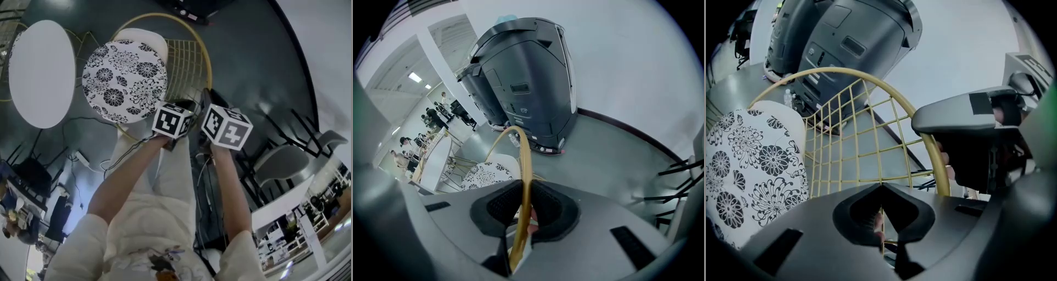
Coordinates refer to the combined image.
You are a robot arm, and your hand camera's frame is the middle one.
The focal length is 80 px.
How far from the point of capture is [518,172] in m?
0.385

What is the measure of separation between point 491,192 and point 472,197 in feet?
0.059

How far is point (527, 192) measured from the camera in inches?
3.97

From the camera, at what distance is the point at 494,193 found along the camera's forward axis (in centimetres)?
6.5

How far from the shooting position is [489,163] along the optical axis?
1.438ft

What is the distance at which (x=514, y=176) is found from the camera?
370mm

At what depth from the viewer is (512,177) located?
0.365 meters

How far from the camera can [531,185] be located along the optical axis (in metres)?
0.103

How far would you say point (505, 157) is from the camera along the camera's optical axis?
0.439 metres

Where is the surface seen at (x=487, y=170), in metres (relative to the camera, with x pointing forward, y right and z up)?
(0.425, -0.233, -0.174)

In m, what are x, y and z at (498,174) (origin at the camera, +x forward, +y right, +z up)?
(0.389, -0.151, -0.182)
